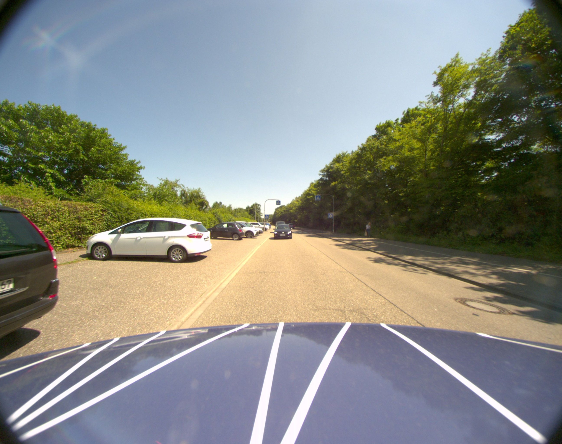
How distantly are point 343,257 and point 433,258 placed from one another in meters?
4.13

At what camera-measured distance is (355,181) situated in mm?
25277

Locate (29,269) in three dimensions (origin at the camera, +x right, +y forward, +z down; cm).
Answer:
(-294, 230, 53)

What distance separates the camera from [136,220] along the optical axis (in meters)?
11.2

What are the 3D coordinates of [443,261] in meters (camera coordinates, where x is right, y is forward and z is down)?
(6.95, 8.49, 1.59)

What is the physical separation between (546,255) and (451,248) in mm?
3339

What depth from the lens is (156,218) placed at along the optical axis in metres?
13.1

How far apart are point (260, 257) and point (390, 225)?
15903mm

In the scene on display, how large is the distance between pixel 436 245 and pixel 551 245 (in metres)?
5.18

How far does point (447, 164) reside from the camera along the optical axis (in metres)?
14.4

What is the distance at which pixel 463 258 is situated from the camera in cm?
885

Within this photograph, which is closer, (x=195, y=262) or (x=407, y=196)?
(x=195, y=262)

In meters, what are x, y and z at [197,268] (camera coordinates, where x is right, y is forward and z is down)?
(-2.99, 6.95, 1.57)

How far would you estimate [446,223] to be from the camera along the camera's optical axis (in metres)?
13.7

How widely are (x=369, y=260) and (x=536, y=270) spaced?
17.3 feet

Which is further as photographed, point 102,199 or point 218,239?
point 218,239

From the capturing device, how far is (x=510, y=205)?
966 cm

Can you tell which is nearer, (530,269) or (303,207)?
(530,269)

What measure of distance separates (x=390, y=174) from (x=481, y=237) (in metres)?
12.3

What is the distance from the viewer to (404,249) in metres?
12.2

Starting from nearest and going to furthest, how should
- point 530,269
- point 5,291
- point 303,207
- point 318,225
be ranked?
point 5,291 → point 530,269 → point 318,225 → point 303,207

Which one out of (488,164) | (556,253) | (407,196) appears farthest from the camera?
(407,196)

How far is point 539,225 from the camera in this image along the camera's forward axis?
8.31m
